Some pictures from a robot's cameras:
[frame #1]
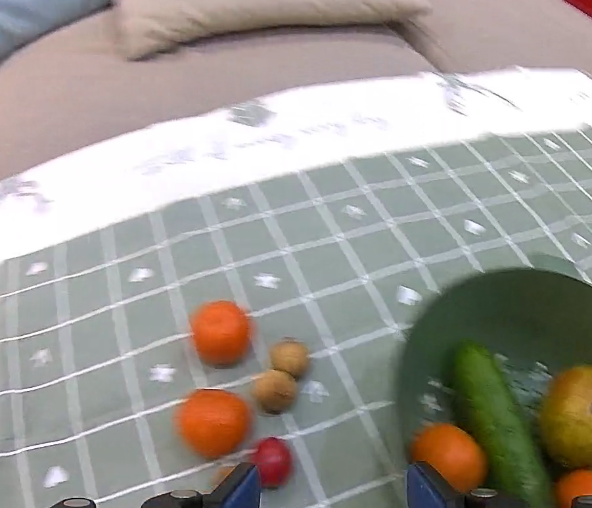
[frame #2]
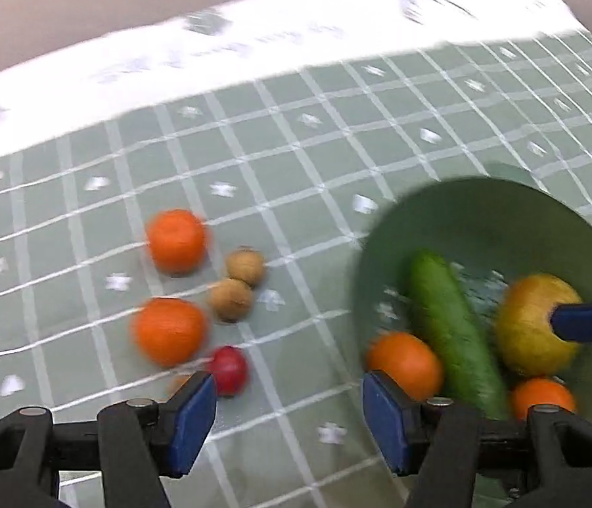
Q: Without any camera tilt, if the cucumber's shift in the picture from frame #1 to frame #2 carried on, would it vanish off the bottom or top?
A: top
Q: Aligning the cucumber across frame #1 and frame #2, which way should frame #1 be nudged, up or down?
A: up
